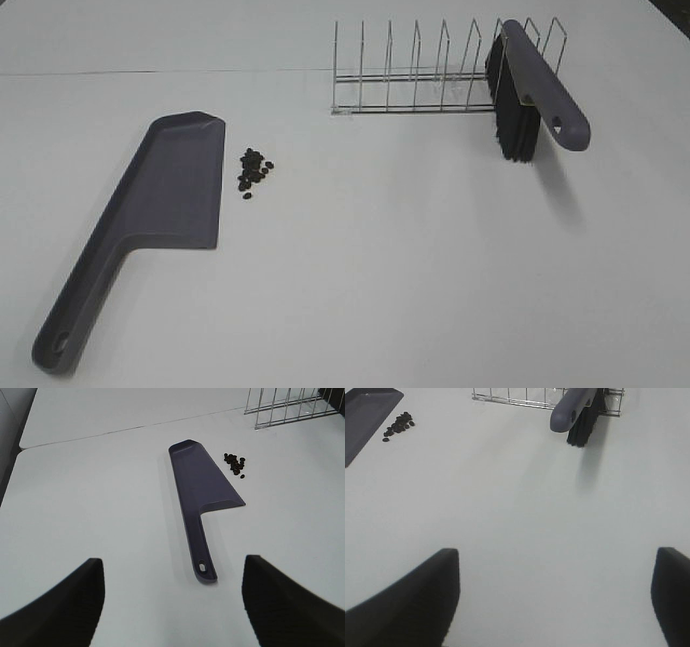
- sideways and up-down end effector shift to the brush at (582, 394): 4.4 cm right and 2.7 cm up
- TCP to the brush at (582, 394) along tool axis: 36.6 cm
